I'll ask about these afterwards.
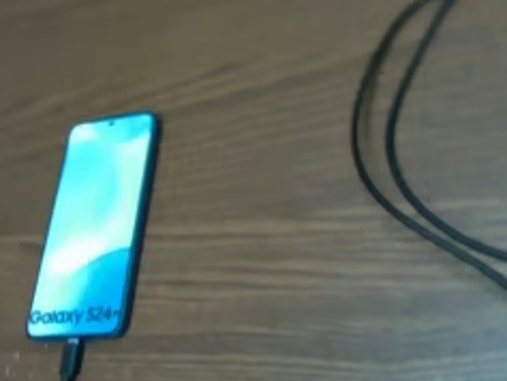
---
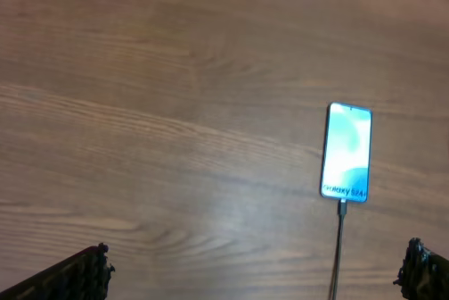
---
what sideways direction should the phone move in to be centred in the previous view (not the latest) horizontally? right
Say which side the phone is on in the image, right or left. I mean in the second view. right
